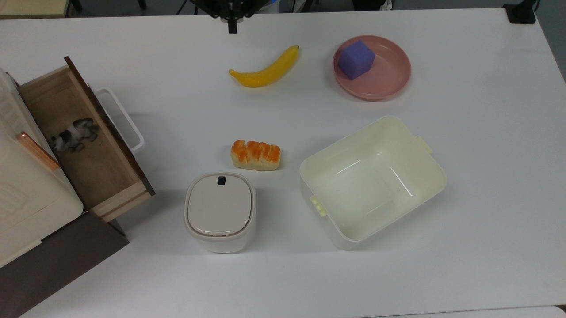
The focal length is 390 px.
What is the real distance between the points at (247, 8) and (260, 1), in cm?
3.6
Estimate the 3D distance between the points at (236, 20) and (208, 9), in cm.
5.5
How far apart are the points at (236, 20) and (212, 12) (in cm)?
4.6
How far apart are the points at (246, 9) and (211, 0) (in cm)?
5.9
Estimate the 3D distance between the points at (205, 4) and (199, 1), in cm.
1.1
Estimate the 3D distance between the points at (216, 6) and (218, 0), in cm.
4.3
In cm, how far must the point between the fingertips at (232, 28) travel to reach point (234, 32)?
1.3
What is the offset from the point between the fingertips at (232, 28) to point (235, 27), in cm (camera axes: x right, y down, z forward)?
0.8, 0.4, -2.0
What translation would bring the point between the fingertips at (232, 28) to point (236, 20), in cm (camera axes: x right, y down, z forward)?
1.0, -0.3, -3.0
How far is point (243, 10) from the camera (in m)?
0.64
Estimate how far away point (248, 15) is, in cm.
64.5
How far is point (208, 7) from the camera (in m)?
0.62
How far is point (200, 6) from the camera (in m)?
0.62
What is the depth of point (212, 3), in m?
0.64
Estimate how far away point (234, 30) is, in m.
0.68
